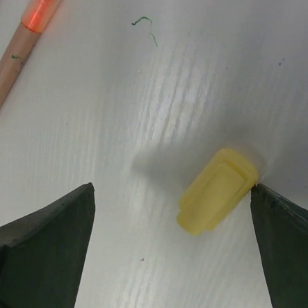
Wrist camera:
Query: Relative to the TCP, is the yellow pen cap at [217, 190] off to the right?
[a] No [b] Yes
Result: [b]
